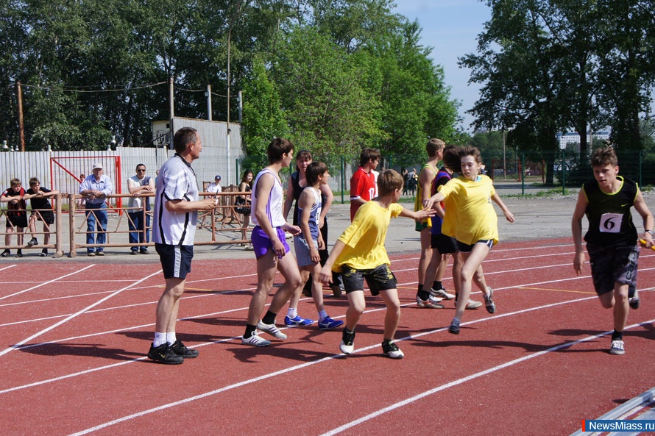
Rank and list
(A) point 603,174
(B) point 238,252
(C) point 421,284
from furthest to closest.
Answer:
(B) point 238,252
(C) point 421,284
(A) point 603,174

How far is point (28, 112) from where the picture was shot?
1859 inches

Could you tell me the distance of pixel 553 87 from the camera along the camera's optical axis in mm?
51917

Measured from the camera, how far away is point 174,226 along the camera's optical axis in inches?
236

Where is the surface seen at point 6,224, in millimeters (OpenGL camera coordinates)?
(-6969, -144, -14930)

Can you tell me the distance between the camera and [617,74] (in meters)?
49.6

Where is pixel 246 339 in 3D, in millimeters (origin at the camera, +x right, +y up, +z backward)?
(-783, -1169, -6631)

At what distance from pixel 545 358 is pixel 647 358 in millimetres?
848

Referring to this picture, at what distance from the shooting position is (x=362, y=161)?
8.41 metres

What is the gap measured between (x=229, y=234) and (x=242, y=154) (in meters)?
25.0

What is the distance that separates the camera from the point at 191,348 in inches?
262

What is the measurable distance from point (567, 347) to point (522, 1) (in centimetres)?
5152

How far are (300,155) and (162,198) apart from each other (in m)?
2.40

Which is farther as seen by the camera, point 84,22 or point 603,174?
point 84,22

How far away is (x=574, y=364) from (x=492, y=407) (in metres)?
1.36

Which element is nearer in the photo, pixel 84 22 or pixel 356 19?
pixel 84 22

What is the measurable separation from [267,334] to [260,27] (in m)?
50.5

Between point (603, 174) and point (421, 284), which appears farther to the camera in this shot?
point (421, 284)

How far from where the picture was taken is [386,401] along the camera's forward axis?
4.92 metres

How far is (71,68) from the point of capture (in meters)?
53.2

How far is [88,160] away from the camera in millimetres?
31306

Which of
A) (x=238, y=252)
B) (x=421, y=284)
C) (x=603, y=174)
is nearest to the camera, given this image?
(x=603, y=174)

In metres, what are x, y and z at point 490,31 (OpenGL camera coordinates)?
(13.03, 14.94, -55.10)
